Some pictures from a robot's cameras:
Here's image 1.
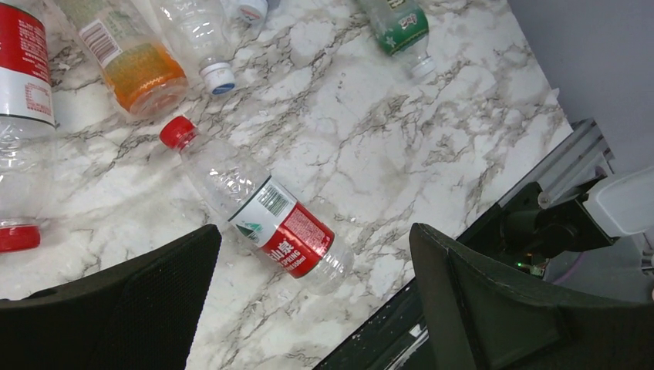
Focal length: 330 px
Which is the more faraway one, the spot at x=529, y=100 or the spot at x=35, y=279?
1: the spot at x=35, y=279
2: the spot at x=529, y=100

2

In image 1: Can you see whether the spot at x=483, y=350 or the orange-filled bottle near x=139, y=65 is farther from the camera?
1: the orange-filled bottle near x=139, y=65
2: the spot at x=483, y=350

1

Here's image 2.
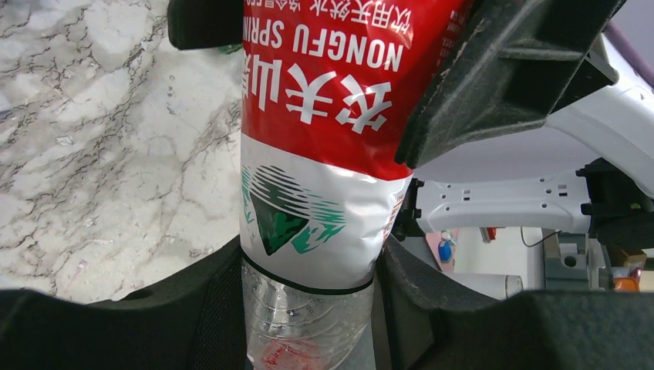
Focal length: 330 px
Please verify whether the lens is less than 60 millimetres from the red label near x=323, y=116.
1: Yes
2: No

2

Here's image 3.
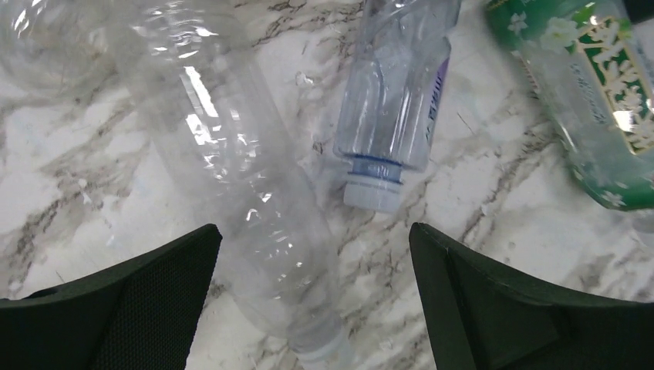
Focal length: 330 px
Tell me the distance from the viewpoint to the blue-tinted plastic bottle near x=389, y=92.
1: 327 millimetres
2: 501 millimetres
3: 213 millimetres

3

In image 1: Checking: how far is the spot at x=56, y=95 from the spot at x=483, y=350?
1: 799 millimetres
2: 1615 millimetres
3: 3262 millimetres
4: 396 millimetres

4

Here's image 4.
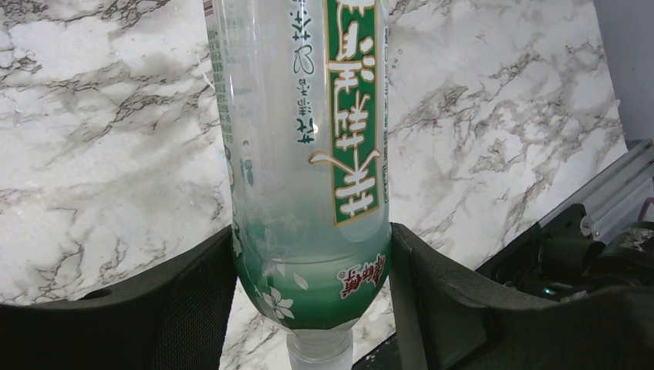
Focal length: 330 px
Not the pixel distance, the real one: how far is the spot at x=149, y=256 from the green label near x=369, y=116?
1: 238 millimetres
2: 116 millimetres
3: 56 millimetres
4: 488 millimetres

1

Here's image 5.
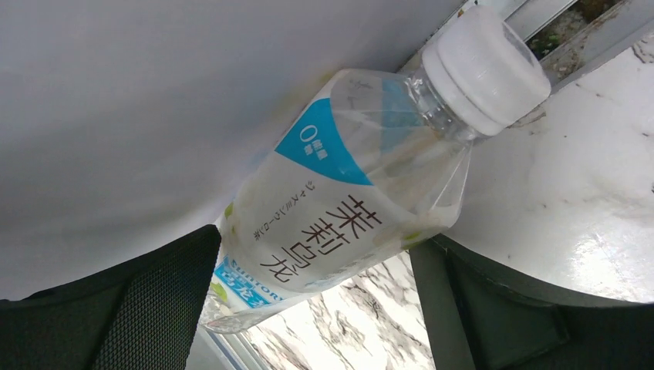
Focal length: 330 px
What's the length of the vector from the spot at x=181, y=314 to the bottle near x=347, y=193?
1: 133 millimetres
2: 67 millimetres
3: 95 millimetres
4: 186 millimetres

2

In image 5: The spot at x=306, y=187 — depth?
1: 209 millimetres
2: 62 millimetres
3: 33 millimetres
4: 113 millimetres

4

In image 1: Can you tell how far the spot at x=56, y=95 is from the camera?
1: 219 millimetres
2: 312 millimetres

2

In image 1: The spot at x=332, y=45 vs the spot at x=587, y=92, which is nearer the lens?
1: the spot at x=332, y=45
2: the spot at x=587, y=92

1

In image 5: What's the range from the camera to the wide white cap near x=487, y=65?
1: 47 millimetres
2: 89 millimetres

2

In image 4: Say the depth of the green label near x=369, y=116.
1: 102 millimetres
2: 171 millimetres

1

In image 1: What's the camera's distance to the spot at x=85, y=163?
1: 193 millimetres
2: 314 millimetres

2

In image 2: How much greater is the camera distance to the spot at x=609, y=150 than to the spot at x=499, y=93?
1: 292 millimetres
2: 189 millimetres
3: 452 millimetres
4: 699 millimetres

2

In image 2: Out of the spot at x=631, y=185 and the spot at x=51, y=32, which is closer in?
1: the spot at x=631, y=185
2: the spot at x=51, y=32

2

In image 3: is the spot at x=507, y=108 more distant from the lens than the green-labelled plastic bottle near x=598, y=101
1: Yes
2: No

1

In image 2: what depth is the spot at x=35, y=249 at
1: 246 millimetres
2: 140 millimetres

1

